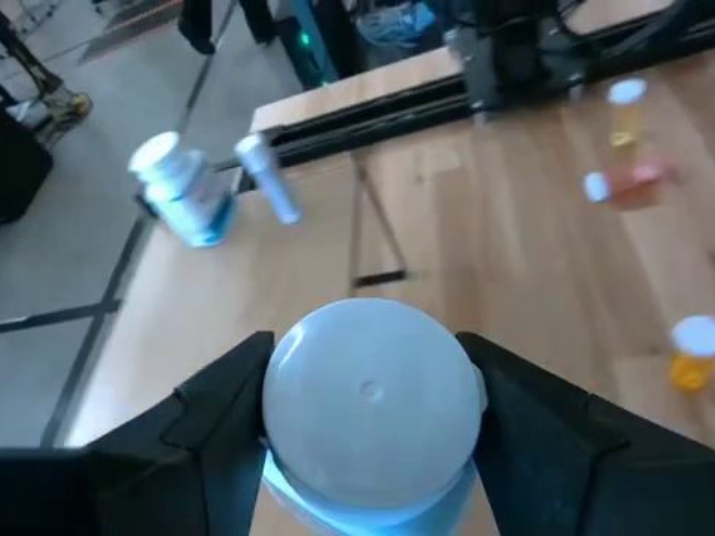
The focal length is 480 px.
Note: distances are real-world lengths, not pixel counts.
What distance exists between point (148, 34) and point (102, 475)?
213.23 inches

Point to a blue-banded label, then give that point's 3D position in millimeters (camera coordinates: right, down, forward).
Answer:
(201,212), at (-120, -43, 364)

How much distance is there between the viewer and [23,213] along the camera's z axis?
305.2cm

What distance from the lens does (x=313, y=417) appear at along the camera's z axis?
0.274 ft

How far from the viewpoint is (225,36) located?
12.171ft

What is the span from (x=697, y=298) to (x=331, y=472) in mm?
400

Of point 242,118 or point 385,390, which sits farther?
point 242,118

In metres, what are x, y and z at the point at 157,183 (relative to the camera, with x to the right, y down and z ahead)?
(-0.147, -0.062, 0.345)

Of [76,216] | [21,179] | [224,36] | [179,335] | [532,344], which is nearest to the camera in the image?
[179,335]

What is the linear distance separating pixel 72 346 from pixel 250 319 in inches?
80.01

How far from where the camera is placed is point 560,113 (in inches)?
22.11

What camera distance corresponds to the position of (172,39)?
416.4 cm

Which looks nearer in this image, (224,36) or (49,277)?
(49,277)

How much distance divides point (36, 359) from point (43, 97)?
276.9 centimetres

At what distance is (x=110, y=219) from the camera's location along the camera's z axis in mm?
2546

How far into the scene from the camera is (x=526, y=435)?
76mm

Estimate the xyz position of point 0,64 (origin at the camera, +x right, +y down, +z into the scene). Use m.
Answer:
(-3.083, -1.759, 3.965)

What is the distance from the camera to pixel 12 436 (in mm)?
1752
